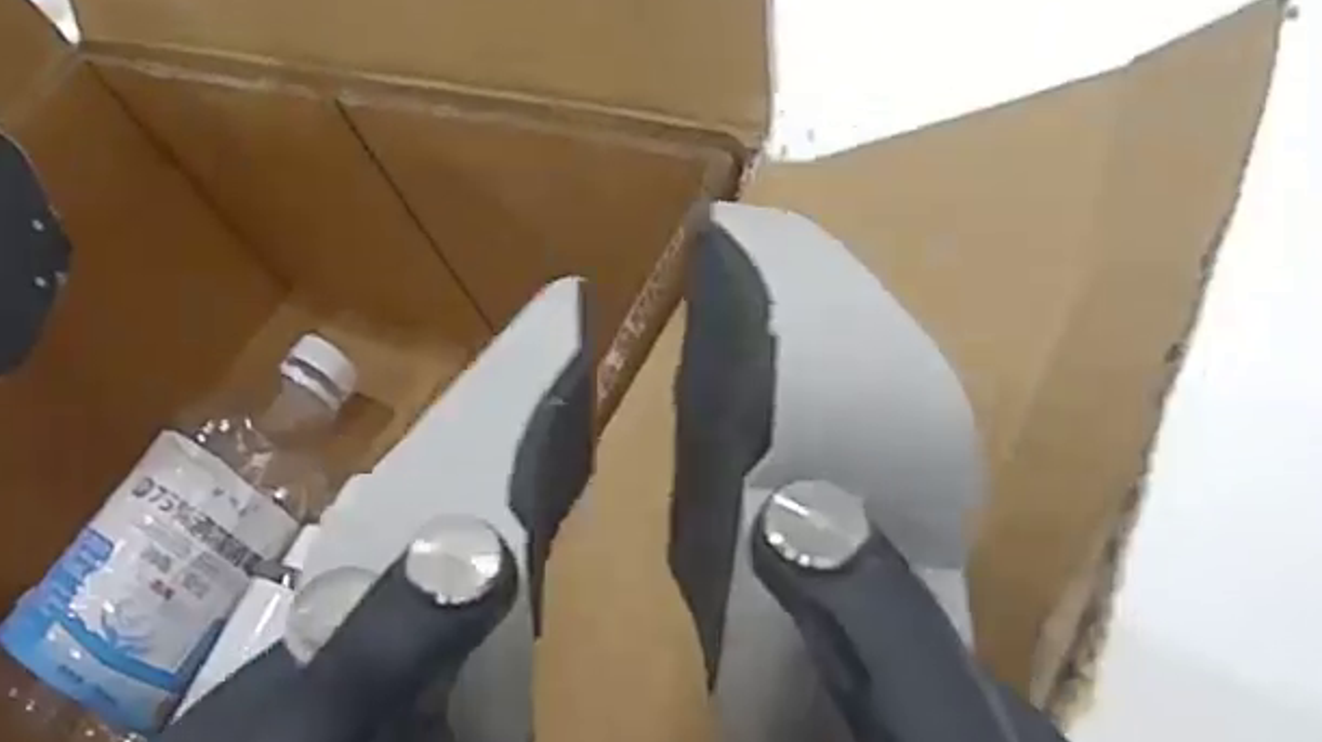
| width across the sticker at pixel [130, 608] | 6 cm |
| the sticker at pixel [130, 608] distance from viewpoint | 35 cm |
